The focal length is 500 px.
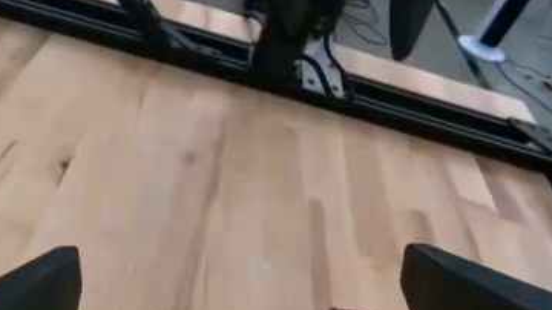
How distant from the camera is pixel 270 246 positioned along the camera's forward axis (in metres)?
0.420

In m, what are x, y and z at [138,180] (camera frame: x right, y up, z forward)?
(-0.120, -0.022, 0.423)

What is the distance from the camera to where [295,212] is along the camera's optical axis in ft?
1.515

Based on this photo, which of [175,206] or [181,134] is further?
[181,134]

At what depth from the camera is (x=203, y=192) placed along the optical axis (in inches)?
17.28

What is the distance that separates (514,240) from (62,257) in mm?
538

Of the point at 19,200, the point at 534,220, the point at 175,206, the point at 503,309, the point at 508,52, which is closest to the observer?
the point at 503,309

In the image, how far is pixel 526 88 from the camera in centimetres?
300.4

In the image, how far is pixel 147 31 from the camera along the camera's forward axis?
0.553 metres

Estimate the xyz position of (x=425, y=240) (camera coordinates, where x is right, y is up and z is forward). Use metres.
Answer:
(0.139, -0.082, 0.496)

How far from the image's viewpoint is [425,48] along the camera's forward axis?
3.011 metres

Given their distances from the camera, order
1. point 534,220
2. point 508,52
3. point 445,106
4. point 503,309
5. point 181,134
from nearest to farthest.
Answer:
point 503,309 < point 181,134 < point 534,220 < point 445,106 < point 508,52

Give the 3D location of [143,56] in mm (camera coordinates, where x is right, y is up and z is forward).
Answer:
(-155, 115, 568)

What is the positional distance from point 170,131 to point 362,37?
2534mm

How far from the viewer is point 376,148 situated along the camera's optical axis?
58.8cm

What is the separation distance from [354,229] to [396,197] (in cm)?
8.1

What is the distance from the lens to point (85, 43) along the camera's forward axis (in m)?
0.550

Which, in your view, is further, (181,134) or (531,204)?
(531,204)

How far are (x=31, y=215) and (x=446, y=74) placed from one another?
2.730 meters

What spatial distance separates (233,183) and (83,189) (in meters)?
0.137

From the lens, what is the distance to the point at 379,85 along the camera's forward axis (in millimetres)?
671

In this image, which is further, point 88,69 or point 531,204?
point 531,204
